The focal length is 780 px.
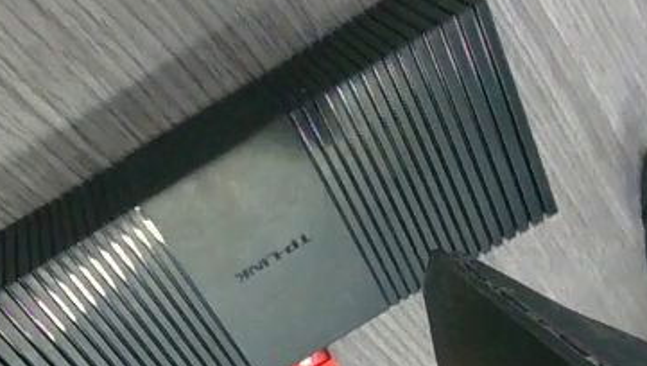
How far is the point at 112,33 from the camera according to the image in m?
0.174

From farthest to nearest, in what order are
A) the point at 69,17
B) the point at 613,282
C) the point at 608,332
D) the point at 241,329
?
the point at 613,282, the point at 241,329, the point at 69,17, the point at 608,332

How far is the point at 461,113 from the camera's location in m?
0.184

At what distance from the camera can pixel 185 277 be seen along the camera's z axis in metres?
0.179

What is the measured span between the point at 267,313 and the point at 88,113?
0.065 m

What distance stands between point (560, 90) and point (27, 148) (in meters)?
0.146

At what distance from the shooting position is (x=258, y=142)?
17.1cm

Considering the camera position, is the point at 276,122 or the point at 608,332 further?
the point at 276,122

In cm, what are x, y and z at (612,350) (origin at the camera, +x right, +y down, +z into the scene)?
(3.4, 2.0, 9.9)

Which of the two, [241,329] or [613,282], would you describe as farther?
[613,282]

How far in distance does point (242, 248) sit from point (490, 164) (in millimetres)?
63

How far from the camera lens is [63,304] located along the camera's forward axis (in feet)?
0.556

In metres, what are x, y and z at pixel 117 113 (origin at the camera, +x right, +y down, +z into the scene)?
(-0.050, -0.017, 0.183)

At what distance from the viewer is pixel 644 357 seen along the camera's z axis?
97 millimetres

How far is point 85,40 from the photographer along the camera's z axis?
0.173 meters

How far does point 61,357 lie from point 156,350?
2.3 cm

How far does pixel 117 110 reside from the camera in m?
0.182

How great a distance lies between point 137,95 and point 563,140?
125 millimetres

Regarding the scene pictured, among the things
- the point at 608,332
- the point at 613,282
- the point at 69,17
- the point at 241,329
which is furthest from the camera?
the point at 613,282

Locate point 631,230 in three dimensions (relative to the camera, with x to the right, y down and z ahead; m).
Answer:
(0.096, 0.015, 0.261)

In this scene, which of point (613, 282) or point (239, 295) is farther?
point (613, 282)

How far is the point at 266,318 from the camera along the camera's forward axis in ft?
0.629

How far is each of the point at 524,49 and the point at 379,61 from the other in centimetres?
6.1
